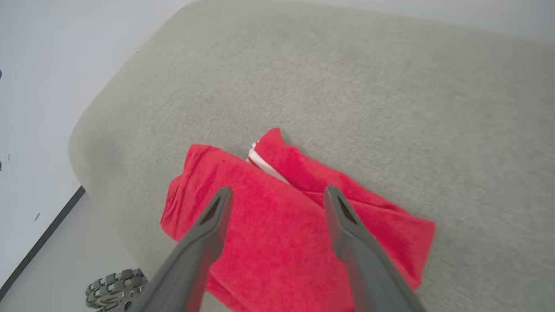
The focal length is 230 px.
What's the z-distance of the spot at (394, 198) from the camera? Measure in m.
0.203 m

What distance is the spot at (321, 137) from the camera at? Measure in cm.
25.5 cm

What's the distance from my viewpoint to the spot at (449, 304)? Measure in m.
0.159 m

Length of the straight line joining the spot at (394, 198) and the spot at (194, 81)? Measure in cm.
34.9 cm

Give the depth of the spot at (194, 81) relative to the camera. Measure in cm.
38.7 cm

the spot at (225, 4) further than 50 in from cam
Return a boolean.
false

